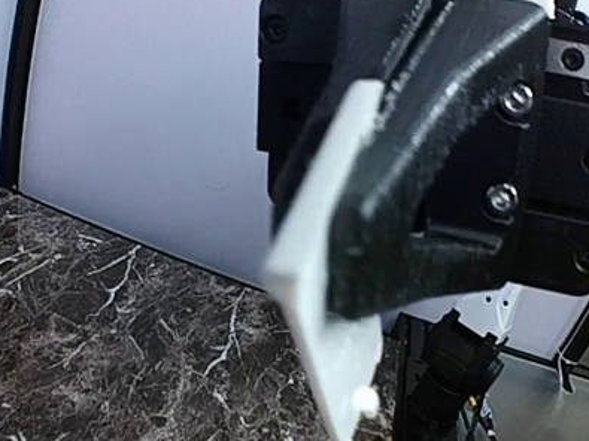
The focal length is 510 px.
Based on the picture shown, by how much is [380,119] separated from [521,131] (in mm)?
51

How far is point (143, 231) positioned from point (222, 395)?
38.6 centimetres

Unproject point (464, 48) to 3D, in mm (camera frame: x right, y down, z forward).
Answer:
(28, -28, 78)

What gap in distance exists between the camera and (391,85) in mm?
71

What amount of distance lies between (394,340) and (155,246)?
0.414m

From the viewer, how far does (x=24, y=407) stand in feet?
1.401

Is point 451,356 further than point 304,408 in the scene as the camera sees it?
No

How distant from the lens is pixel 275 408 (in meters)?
0.533

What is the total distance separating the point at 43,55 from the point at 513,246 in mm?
858

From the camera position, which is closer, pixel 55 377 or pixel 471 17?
pixel 471 17

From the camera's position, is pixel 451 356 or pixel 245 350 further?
pixel 245 350

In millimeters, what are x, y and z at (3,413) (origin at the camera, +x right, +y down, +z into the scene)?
(-279, 182, 410)

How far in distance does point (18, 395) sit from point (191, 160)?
441mm

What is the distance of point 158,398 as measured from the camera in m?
0.499

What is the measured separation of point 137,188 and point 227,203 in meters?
0.156

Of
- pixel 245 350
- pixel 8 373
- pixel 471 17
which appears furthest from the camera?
pixel 245 350

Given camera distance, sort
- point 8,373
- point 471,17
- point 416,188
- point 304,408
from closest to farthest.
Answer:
point 416,188 < point 471,17 < point 8,373 < point 304,408

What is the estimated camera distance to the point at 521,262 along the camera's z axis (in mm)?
117

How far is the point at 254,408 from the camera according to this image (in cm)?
52.3

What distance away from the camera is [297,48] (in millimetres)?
126

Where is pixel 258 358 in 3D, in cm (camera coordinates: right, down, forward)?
(-4.4, 16.6, 60.1)

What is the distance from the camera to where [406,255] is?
0.065 metres

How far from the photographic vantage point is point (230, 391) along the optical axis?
21.17 inches
